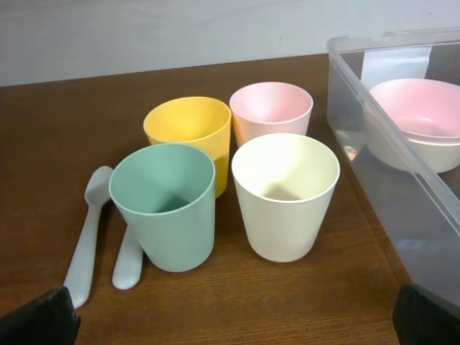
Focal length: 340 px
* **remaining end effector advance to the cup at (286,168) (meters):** 0.185
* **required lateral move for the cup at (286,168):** right
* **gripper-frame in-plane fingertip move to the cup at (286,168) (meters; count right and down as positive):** 0.040, 0.038
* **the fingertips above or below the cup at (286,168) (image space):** below
